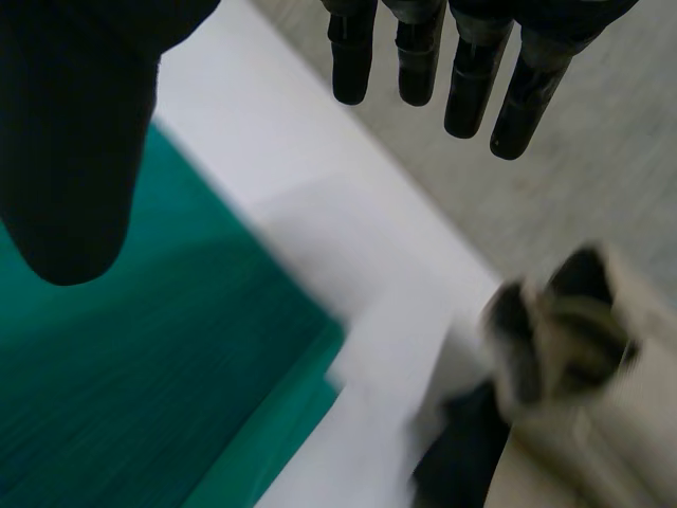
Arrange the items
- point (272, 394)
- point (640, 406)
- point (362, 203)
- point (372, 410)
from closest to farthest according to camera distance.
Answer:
point (640, 406), point (272, 394), point (372, 410), point (362, 203)

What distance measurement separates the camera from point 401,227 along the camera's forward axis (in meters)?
0.465

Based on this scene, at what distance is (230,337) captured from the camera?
212mm

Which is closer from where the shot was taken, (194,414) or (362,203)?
(194,414)

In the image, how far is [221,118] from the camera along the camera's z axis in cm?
34.1

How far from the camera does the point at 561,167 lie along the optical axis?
0.515 metres

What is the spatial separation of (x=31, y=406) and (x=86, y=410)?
0.67 inches

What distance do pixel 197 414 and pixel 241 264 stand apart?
96 millimetres

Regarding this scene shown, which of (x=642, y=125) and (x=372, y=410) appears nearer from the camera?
(x=372, y=410)

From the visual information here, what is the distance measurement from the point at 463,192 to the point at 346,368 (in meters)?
0.390

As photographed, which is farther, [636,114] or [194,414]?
[636,114]

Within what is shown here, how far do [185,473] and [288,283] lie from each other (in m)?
0.130

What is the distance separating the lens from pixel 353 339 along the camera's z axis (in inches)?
10.99

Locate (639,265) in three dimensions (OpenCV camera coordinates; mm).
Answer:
(375, 18, 508)

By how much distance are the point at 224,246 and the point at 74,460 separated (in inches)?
5.28

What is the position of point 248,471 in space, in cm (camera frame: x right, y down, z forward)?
(-3.7, 9.4, 17.6)

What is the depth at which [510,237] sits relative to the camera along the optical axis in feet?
1.850

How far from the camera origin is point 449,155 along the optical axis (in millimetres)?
567

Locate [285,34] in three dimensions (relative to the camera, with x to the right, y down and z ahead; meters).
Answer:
(-0.073, -0.320, 0.614)

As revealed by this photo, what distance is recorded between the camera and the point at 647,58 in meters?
0.450

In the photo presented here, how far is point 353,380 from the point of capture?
254 mm

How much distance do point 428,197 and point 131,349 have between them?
48.8 cm

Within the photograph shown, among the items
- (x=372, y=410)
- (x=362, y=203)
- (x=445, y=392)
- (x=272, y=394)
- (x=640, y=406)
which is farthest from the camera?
(x=362, y=203)
